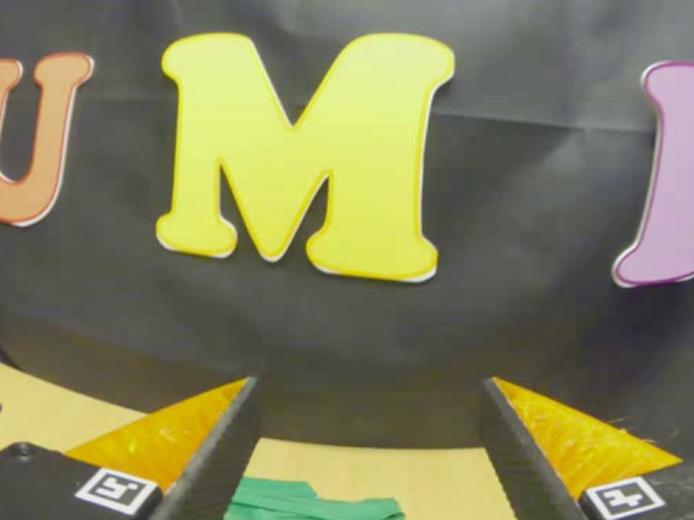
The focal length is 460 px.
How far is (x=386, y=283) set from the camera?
0.524 m

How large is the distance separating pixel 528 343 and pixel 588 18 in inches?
17.97

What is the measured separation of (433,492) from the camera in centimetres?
55.6

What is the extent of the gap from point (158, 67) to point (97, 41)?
126 millimetres

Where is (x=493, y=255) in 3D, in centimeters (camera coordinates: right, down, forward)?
(16.6, -0.3, 49.4)

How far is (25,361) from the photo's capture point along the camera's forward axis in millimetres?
642

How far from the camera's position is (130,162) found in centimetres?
51.5

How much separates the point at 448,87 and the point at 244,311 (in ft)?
1.268

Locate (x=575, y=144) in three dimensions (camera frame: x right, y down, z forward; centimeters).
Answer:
(25.5, -13.9, 43.6)

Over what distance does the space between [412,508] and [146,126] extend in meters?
0.665

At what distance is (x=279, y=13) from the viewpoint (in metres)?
0.449

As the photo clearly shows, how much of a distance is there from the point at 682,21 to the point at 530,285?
425 millimetres

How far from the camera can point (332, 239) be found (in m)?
0.515

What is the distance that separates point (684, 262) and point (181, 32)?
0.722 meters

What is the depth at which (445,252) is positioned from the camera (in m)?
0.502

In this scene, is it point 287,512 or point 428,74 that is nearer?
point 428,74

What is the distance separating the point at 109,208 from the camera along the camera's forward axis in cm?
53.3

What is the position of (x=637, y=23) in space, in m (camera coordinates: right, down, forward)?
(0.344, -0.303, 0.374)

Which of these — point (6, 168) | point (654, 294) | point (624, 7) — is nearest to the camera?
point (624, 7)

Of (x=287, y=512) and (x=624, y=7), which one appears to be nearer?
(x=624, y=7)

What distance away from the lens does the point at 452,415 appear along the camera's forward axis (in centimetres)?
59.2

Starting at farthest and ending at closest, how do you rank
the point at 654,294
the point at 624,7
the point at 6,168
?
the point at 6,168
the point at 654,294
the point at 624,7
